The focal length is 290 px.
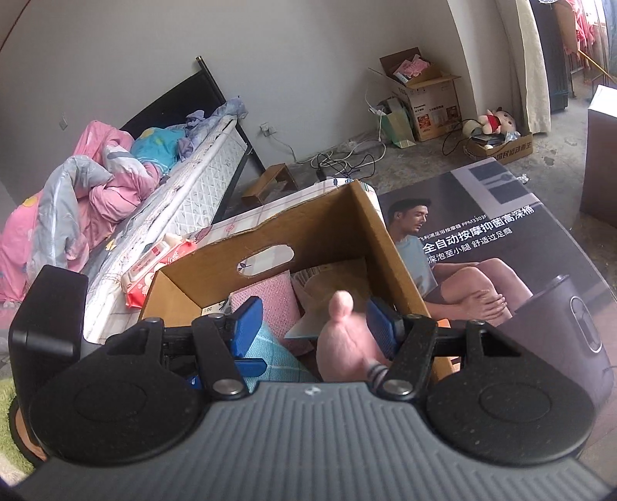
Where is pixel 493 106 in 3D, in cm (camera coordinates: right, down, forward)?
(89.9, -64.4, 112.3)

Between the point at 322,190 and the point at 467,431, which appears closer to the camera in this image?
the point at 467,431

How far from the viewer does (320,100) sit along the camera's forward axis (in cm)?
170.7

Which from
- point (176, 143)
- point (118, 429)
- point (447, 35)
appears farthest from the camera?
point (176, 143)

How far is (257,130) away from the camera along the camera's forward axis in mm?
1843

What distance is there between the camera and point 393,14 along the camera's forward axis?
1.315 meters

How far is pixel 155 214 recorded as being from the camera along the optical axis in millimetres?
838

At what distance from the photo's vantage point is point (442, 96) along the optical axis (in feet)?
4.298

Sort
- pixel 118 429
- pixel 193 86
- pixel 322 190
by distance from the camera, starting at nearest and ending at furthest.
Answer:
pixel 118 429
pixel 322 190
pixel 193 86

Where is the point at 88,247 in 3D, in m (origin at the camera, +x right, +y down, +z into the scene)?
(-0.981, 0.053, 0.980)

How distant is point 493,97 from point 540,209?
1110 millimetres

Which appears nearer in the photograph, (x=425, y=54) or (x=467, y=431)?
(x=467, y=431)

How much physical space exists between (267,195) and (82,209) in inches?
37.34

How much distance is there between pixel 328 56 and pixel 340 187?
1.608 meters

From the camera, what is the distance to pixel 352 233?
0.341m

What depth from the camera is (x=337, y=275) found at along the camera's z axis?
320 millimetres

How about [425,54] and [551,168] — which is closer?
[551,168]

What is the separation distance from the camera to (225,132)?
1460 mm

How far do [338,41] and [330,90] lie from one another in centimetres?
33.5

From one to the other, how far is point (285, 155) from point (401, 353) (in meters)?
1.989

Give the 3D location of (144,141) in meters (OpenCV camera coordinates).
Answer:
(-0.923, -0.518, 1.322)

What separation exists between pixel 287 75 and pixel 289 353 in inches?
68.92

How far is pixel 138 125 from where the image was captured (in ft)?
5.528
